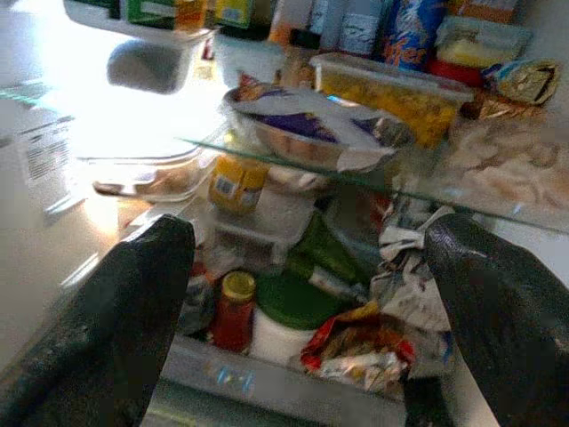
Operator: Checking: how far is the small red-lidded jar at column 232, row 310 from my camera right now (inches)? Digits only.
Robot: 15.6
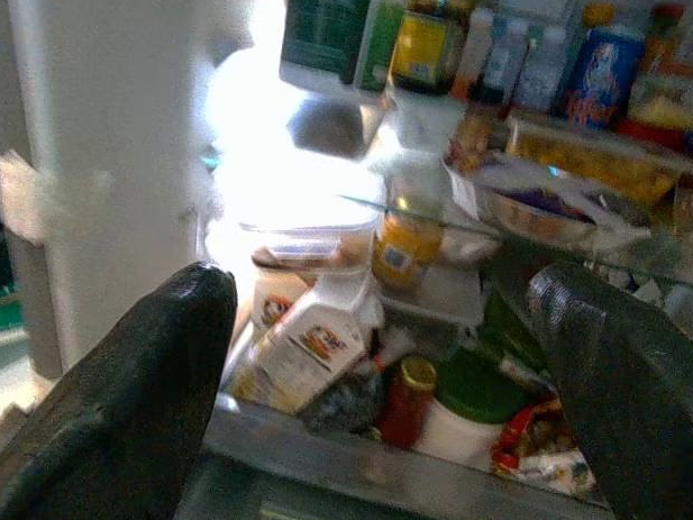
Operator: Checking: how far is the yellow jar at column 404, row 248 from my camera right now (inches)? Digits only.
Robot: 17.9
